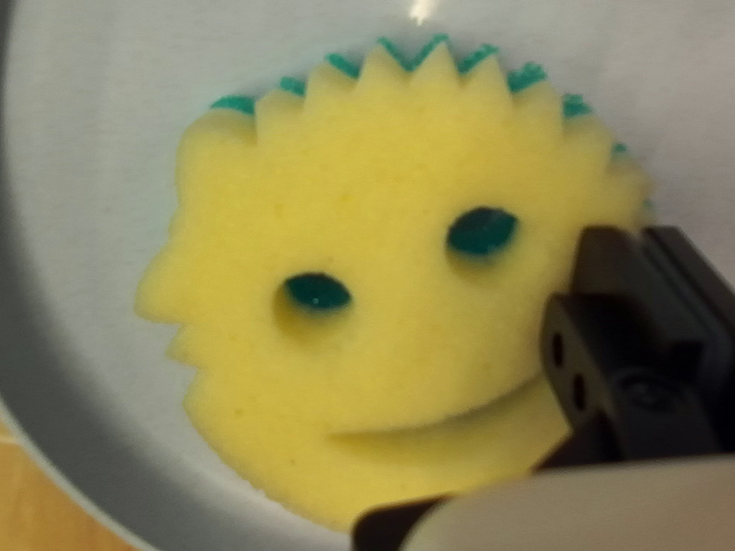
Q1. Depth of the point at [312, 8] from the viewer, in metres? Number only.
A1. 0.179

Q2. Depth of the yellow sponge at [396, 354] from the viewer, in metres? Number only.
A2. 0.163

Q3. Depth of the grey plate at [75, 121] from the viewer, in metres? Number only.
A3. 0.177

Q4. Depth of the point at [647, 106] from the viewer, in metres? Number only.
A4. 0.205

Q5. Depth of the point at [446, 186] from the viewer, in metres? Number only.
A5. 0.152

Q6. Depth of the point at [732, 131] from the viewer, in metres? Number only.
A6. 0.212

